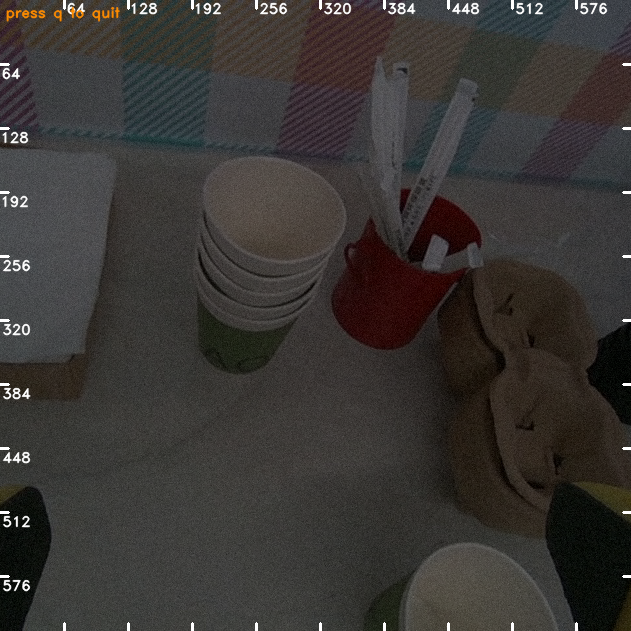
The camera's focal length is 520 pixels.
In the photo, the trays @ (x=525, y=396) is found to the right of the gripper.
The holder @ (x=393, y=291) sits 13.3 in from the gripper's fingertips.
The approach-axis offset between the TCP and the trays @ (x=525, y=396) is 9.8 in.
